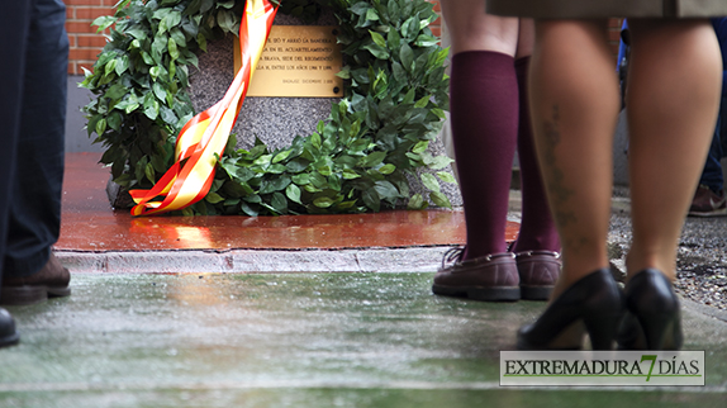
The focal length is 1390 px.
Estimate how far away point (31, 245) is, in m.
2.170
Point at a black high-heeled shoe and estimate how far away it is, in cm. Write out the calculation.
Location: (578, 317)
Endpoints: (519, 349), (619, 293)
Size in pixels = √((619 - 519)² + (349 - 293)²) = 115 px
Real size ≈ 14.7 cm
Depth = focal length × real size / size in pixels = 1390 × 14.7 / 115 = 177.7 cm
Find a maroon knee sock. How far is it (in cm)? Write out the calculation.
Location: (484, 142)
Endpoints: (481, 51), (484, 254)
Size in pixels = √((484 - 481)² + (254 - 51)²) = 203 px
Real size ≈ 32.7 cm
Depth = focal length × real size / size in pixels = 1390 × 32.7 / 203 = 223.9 cm
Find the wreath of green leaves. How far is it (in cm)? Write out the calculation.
Location: (208, 13)
Endpoints: (99, 31), (446, 107)
Size in pixels = √((446 - 99)² + (107 - 31)²) = 355 px
Real size ≈ 87.5 cm
Depth = focal length × real size / size in pixels = 1390 × 87.5 / 355 = 342.6 cm
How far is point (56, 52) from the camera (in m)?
2.223
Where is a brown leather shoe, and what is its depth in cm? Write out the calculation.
Location: (478, 276)
Endpoints: (435, 275), (517, 278)
Size in pixels = √((517 - 435)² + (278 - 275)²) = 82 px
Real size ≈ 13.2 cm
Depth = focal length × real size / size in pixels = 1390 × 13.2 / 82 = 223.8 cm
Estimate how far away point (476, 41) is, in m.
2.251
